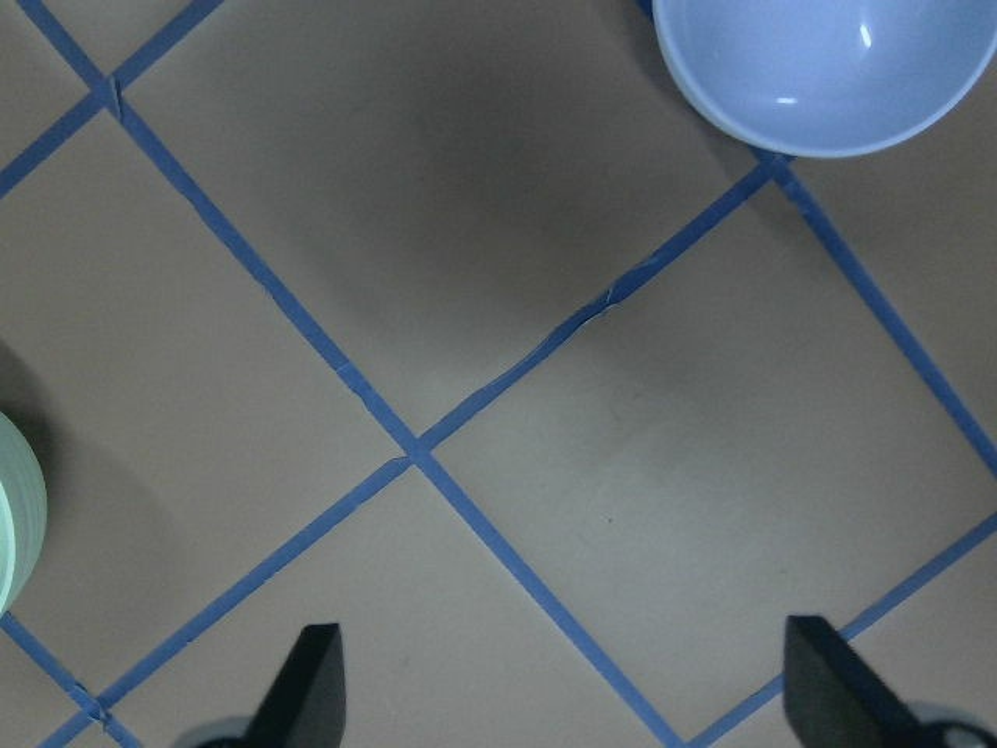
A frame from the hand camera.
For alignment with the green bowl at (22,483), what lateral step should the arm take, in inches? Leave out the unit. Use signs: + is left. +9.7
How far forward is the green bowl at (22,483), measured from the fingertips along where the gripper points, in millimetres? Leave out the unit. 187
